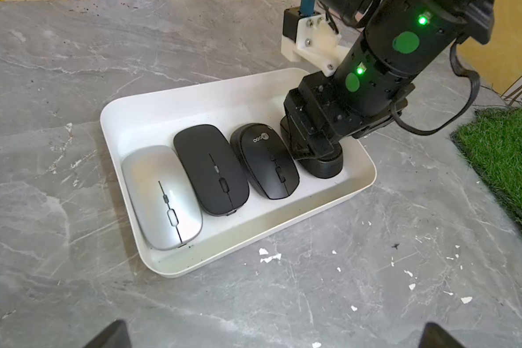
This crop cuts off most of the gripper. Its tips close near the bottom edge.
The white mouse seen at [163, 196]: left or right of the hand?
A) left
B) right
A
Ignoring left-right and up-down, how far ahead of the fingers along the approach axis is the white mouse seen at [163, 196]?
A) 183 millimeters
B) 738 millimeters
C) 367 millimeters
A
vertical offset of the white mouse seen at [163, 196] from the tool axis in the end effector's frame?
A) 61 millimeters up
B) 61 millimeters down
B
